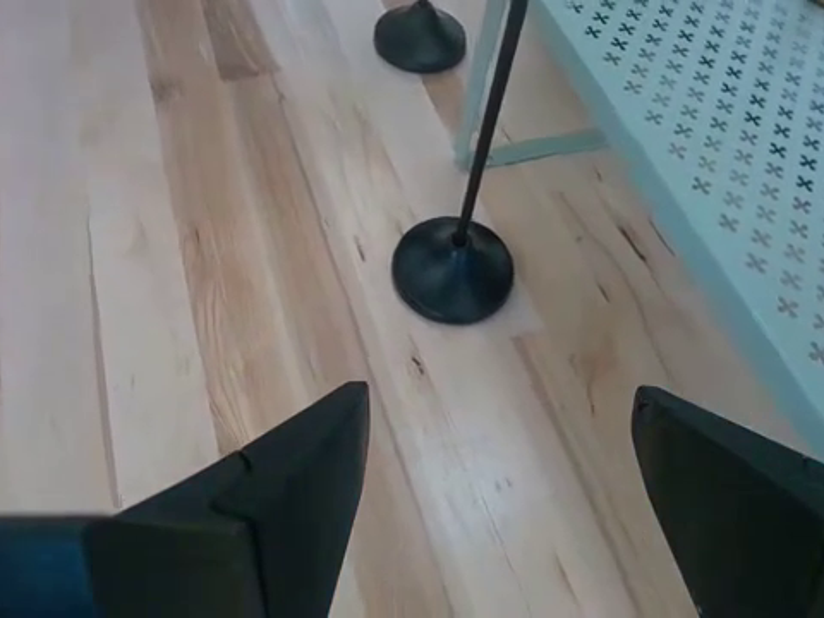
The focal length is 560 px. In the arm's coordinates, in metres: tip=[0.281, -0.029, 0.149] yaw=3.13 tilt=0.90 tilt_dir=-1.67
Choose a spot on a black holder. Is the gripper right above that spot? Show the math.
Black holder: at (418, 31)
Spot straight below the gripper: (430, 537)
Error right in the picture ~ -0.019 m
Error up in the picture ~ 0.330 m
Picture right, in the arm's axes = (cos(yaw), sin(yaw)) = (cos(3.13), sin(3.13)) = (-1.000, 0.012)
Picture up, in the arm's axes = (-sin(yaw), cos(yaw)) = (-0.012, -1.000)
Move = error right * picture right + error up * picture up = -0.019 * (-1.000, 0.012) + 0.330 * (-0.012, -1.000) = (0.015, -0.330) m
New position = tip + move = (0.281, -0.029) + (0.015, -0.330) = (0.296, -0.359) m
Distance to move = sqrt(0.015**2 + (-0.330)**2) = 0.330 m
Lined up (within 0.02 m)? 0.330 >= 0.02, so no
